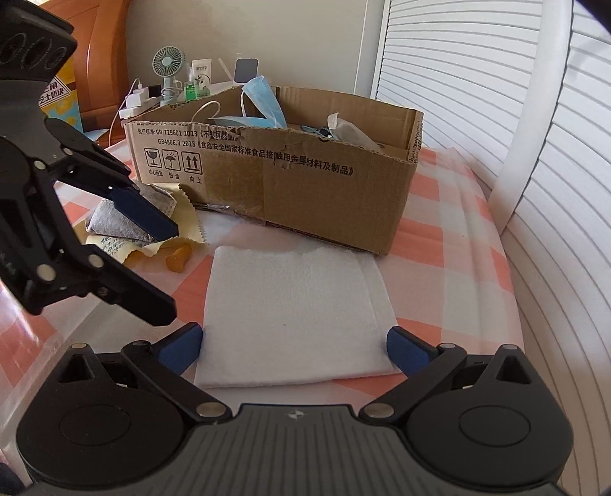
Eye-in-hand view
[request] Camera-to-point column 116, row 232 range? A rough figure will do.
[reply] 20 centimetres
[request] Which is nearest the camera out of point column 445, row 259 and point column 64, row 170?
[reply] point column 64, row 170
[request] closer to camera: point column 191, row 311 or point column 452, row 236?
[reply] point column 191, row 311
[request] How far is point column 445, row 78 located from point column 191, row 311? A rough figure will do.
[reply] 61 centimetres
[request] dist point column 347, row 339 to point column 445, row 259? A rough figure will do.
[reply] 12 centimetres
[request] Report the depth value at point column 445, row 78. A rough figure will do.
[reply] 43 centimetres
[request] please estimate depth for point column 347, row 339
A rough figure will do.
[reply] 15 centimetres
